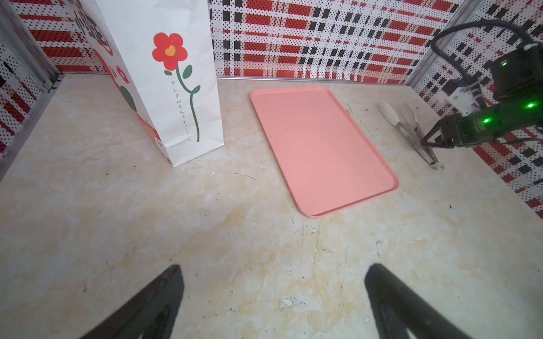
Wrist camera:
Q1. After going 4.3 inches forward, am I still short of the paper bag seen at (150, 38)? Answer yes or no.
A1. Yes

Q2. Lateral shift needed to align the end effector with the pink tray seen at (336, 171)? I need it in inches. No need to be exact.
A2. 6 inches to the right

Q3. Relative to the gripper, is the paper bag on the left? Answer yes or no.
A3. Yes

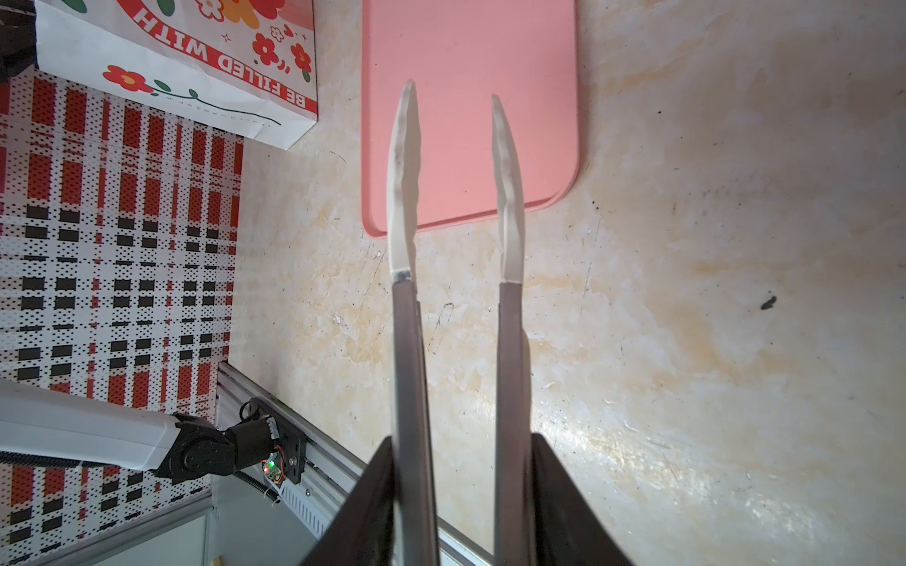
Q4. After going 7.8 inches forward, am I still short of the pink tray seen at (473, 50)? Answer yes or no.
A4. Yes

Q5. Relative to the gripper, is the pink tray on the left? Answer yes or no.
A5. No

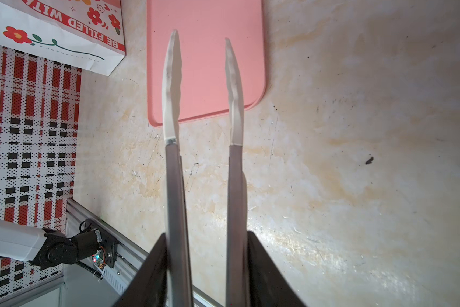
Q6. After going 6 inches forward, am I still short of the pink tray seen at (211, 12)? Answer yes or no.
A6. Yes

Q7. Relative to the gripper, is the pink tray on the left? Answer yes or no.
A7. No

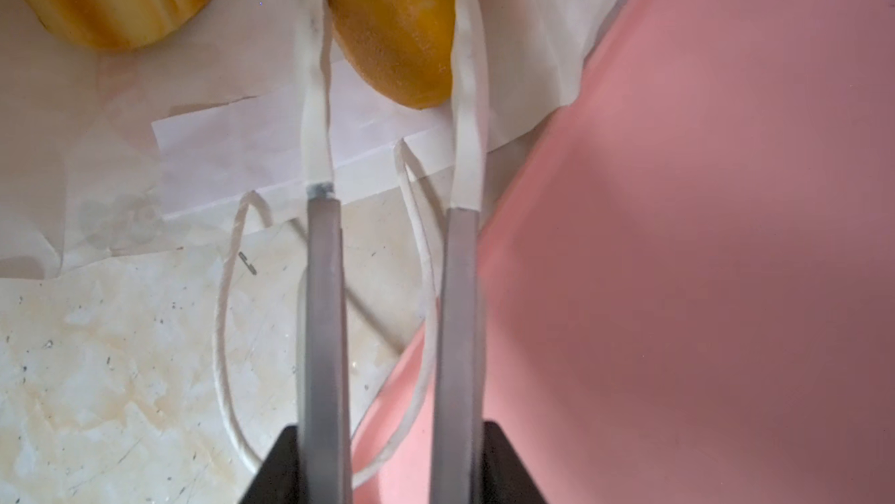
Q8. After going 0.9 inches forward, am I still short of the pink tray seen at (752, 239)? Answer yes or no.
A8. Yes

Q9. Relative to the gripper, is the pink tray on the left? Answer yes or no.
A9. No

